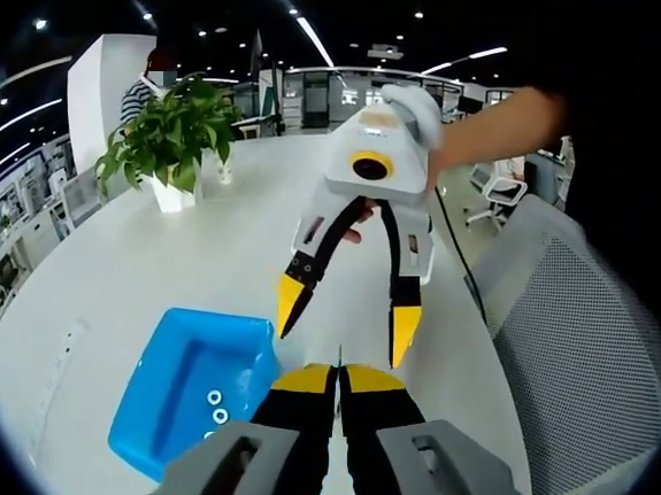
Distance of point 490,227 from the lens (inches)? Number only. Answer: 78.2
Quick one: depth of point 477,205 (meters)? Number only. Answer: 2.426
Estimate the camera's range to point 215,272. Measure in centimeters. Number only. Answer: 33.9
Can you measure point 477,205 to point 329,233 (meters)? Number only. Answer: 2.856
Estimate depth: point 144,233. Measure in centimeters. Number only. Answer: 45.5
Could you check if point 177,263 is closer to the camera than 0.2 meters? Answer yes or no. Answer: no
